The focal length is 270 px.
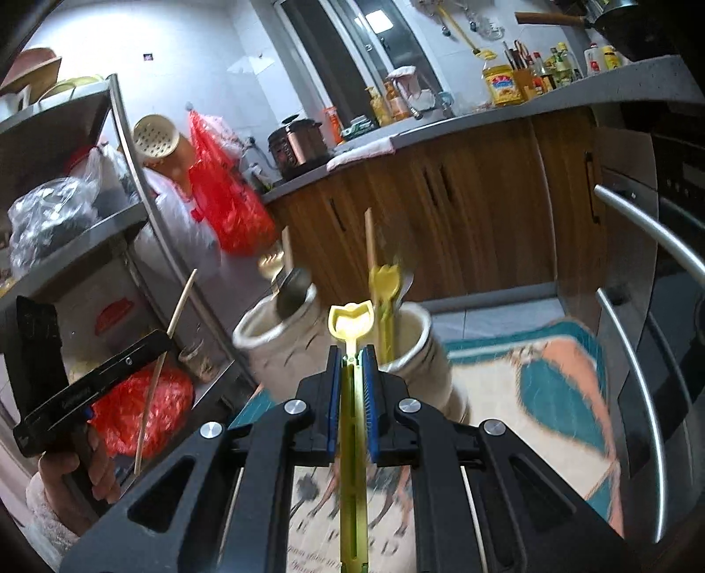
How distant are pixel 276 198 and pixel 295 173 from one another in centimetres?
14.5

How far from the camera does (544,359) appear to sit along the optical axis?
0.731 feet

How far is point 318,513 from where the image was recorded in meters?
0.18

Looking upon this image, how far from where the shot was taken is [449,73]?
39.76 inches

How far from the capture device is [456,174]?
845 mm

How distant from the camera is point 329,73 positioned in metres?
1.34

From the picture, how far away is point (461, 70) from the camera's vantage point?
948 millimetres

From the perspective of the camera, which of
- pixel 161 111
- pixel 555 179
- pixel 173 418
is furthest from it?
pixel 161 111

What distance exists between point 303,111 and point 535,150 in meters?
1.21

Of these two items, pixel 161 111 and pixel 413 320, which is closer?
pixel 413 320

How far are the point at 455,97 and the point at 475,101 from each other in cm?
10.6

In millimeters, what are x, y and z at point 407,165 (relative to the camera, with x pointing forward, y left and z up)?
(893, -210, 446)

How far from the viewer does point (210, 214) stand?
0.83 m

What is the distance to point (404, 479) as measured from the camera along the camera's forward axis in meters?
0.19

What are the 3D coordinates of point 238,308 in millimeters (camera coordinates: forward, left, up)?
(1022, 444, -77)

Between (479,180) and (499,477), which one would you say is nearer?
(499,477)

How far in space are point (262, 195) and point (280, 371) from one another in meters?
1.14

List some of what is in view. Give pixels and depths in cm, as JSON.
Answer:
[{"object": "printed quilted mat", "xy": [551, 379], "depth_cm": 20.0}, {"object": "yellow plastic utensil", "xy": [350, 320], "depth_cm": 14.5}, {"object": "holder", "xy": [282, 348], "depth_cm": 19.7}]
